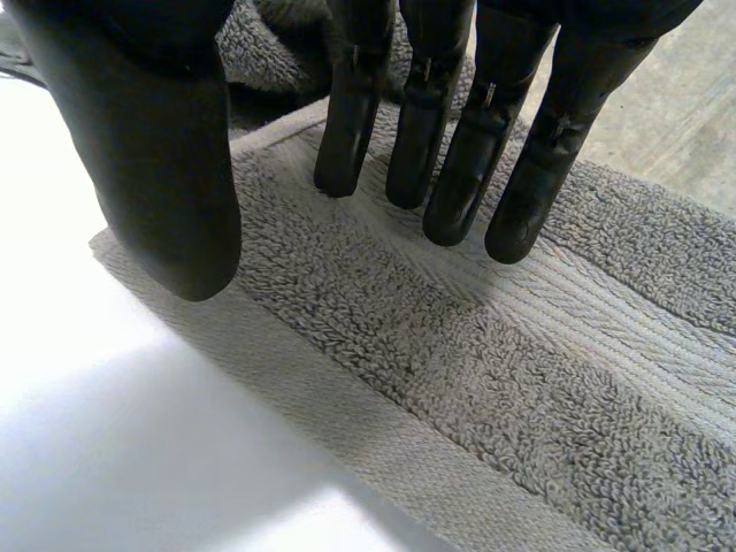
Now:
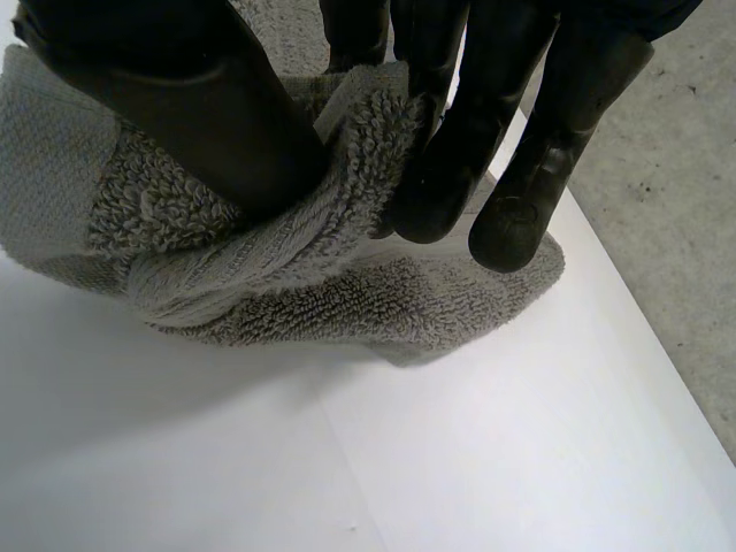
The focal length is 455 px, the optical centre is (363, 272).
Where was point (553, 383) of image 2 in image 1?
out of view
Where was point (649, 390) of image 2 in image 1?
out of view
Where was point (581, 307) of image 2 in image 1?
out of view
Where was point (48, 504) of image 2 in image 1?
out of view
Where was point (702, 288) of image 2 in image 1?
out of view
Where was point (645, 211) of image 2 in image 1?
out of view
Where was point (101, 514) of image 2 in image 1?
out of view
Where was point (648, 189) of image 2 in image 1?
out of view
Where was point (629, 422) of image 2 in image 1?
out of view
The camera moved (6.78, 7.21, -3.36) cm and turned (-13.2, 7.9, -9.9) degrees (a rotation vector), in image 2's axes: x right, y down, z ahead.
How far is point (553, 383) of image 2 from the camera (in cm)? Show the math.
In image 1: out of view, so can't triangulate
Estimated depth ≈ 30.0 cm
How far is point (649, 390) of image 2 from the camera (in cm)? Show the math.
In image 1: out of view, so can't triangulate
Estimated depth ≈ 43.6 cm
